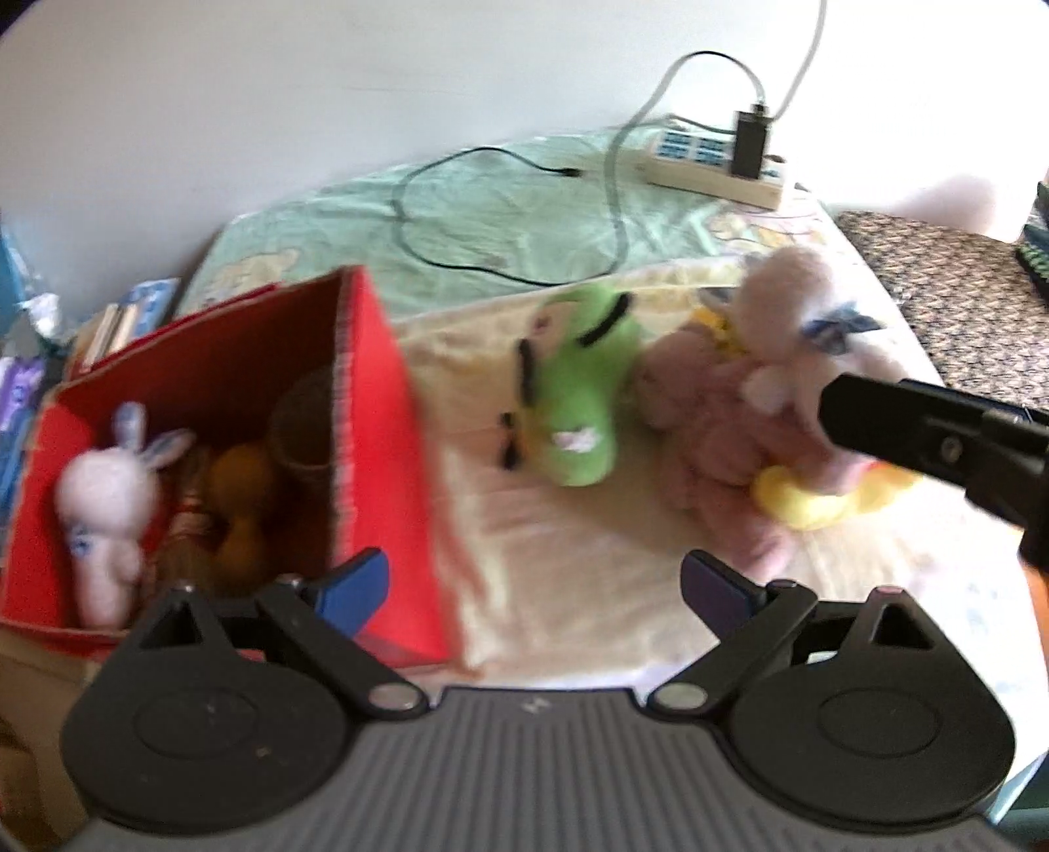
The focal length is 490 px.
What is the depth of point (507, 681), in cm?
24.8
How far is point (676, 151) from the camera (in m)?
0.457
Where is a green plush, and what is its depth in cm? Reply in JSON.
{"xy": [581, 347], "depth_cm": 26.9}
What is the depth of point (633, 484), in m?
0.302
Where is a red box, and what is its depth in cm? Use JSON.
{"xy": [216, 371], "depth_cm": 27.4}
